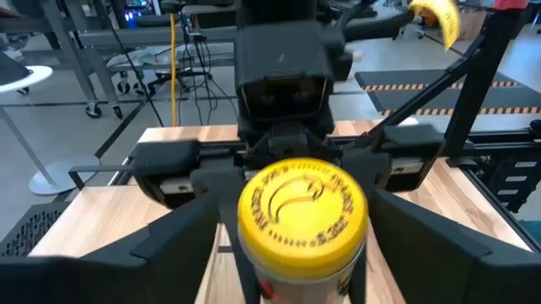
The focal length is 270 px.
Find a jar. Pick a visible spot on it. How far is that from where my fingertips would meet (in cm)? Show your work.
Where the fingertips would meet: pixel (298, 202), depth ≈ 11.0 cm
Jar: pixel (303, 211), depth ≈ 9.9 cm
Ahead = object depth − fingertip depth = 9.9 − 11.0 = -1.1 cm
Right of the fingertips ≈ 0.1 cm
Down from the fingertips ≈ 0.1 cm
Total distance = √(ahead² + right² + down²) = √((-1.1)² + 0.1² + 0.1²) = 1.1 cm
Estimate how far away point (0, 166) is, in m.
1.849
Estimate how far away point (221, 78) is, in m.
2.987
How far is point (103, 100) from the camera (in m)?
2.451
